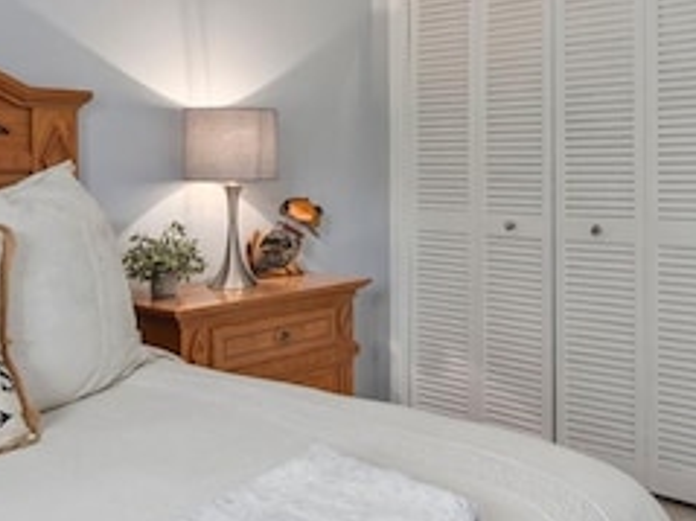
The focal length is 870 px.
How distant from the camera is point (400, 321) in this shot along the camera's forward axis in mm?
3720

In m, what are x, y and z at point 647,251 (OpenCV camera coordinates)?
(1.01, -0.02, 2.81)

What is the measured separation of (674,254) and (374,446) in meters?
1.64

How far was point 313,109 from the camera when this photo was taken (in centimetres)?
344

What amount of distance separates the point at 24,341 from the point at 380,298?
2.07 meters

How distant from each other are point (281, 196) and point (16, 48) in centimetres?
103

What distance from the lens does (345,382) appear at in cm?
309

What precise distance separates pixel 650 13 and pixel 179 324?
5.74 feet

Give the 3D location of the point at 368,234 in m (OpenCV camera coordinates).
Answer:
(0.10, -0.12, 3.67)

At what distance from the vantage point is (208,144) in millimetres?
2879

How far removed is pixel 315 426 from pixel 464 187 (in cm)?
193

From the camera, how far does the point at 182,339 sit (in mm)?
2613

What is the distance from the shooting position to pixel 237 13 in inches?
125

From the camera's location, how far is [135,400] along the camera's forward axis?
189 centimetres

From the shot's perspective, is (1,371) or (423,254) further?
(423,254)

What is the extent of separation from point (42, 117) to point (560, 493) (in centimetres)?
199

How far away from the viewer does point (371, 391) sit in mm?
3824

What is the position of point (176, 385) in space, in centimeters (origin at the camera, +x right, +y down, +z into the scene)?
(-33, 25, 197)

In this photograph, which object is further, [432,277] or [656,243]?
[432,277]

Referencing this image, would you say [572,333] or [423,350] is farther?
[423,350]

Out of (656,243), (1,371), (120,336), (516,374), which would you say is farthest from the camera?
(516,374)

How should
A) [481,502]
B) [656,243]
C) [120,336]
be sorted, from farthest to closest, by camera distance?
[656,243] → [120,336] → [481,502]

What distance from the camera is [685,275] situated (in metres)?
2.72
